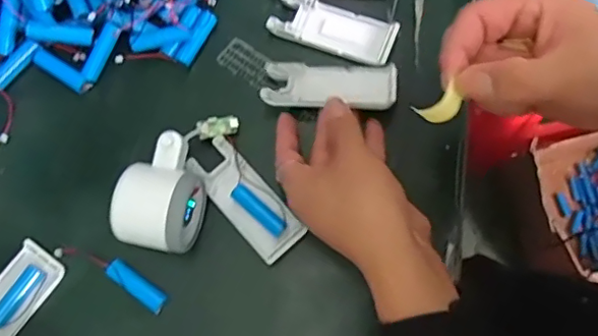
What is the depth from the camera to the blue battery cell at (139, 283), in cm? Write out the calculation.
Edge pixels: (109, 263), (162, 306)
Real span across the line of sight ≈ 5.1 cm
Span in the image = sqrt((162 - 109)^2 + (306 - 263)^2) = 68 px
Focal length ≈ 570 px
Depth = focal length * real span / span in the image = 570 * 5.1 / 68 = 42.8 cm
